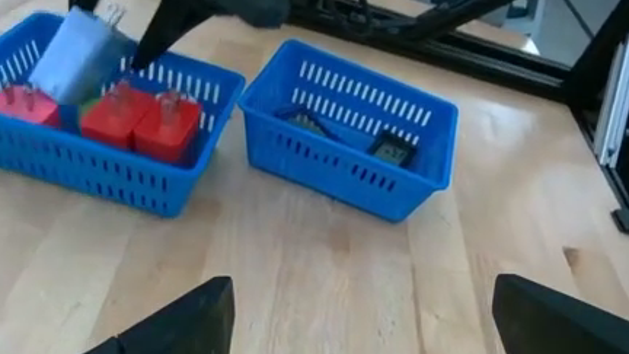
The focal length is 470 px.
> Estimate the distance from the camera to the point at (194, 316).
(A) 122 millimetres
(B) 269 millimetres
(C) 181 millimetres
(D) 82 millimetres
D
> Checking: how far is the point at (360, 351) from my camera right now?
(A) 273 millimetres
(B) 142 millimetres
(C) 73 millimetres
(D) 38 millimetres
A
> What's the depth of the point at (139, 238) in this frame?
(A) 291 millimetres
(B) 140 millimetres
A
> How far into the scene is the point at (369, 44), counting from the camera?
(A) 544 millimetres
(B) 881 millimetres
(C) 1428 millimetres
A
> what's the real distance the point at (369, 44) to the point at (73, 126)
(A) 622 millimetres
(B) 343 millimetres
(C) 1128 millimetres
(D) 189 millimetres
B
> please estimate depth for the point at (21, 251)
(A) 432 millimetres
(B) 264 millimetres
B
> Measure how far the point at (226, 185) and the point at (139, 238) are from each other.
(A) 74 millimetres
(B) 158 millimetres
A
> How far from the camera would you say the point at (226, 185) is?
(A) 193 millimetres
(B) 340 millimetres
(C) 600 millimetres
B
